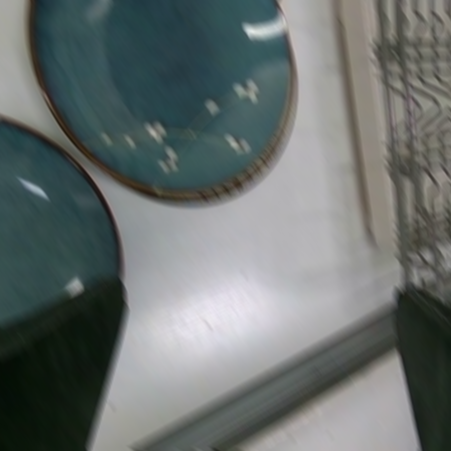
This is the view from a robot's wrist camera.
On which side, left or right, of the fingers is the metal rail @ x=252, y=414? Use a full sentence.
Measured against the claw, the metal rail @ x=252, y=414 lies left.
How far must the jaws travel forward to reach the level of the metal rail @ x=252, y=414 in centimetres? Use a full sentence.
Only counting the approach direction, the metal rail @ x=252, y=414 is forward of the fingertip plane by 9.6cm.
